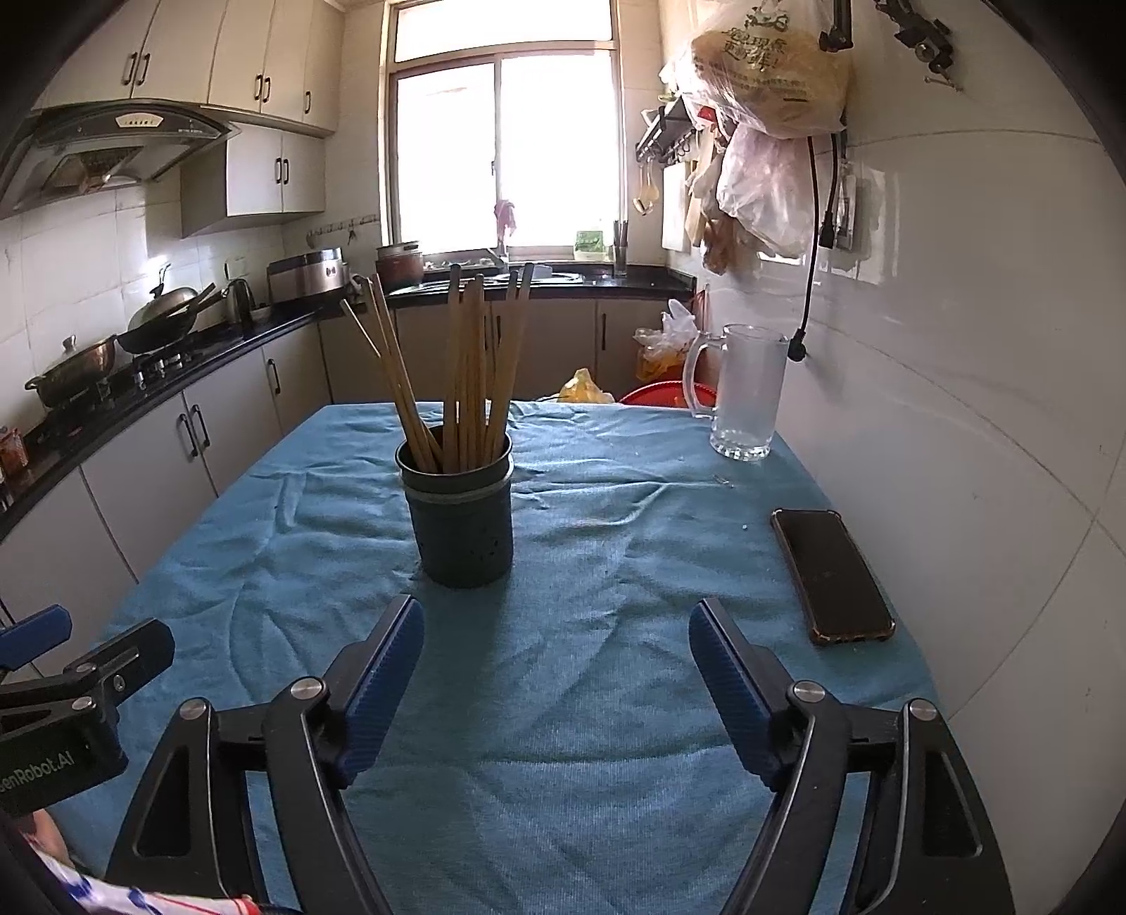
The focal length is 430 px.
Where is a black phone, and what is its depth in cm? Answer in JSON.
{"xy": [842, 602], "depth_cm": 27.8}
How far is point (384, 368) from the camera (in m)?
0.286
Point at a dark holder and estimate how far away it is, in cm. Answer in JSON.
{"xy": [459, 512], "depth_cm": 27.8}
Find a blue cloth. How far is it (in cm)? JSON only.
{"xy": [557, 764], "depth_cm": 20.1}
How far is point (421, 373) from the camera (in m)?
1.561
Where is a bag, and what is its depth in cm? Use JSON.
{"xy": [764, 188], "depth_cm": 53.4}
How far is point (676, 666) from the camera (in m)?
0.257
